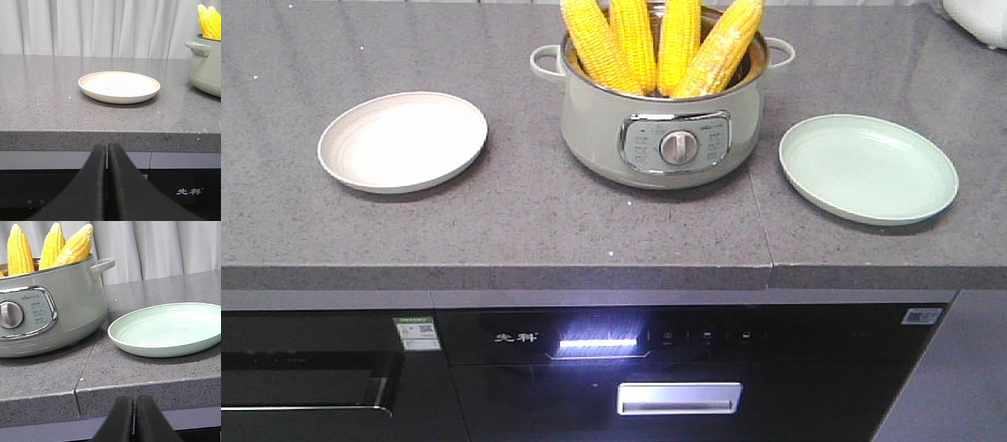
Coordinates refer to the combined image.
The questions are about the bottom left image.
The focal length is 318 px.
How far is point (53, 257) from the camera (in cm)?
60.7
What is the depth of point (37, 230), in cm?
94.2
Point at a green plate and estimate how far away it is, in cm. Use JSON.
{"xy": [173, 328], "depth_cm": 53.5}
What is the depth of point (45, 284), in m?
0.468
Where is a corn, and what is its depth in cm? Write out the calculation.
Pixel: (20, 249)
Edges: (7, 249), (30, 248)
Span in pixels = √((30 − 7)² + (249 − 248)²) = 23 px
Physical span ≈ 4.3 cm
Depth = focal length × physical span / span in pixels = 318 × 4.3 / 23 = 59.5 cm
